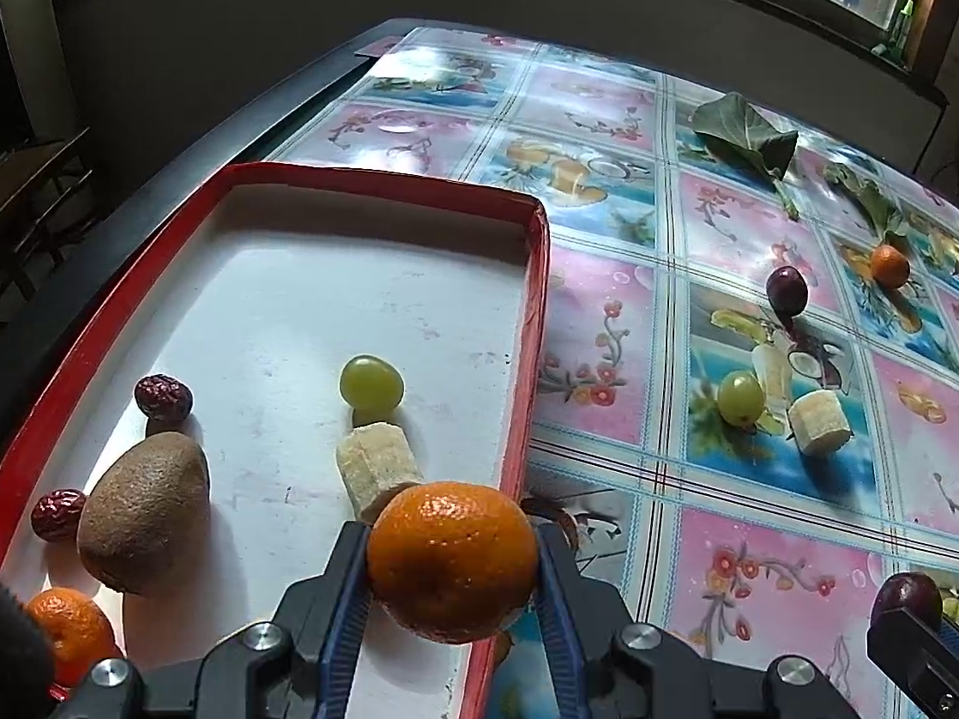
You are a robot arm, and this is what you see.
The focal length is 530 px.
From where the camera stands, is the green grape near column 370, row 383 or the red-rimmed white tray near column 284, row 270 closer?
the green grape
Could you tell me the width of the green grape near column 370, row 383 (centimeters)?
2.6 centimeters
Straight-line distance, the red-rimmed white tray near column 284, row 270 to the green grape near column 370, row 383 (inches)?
4.2 inches
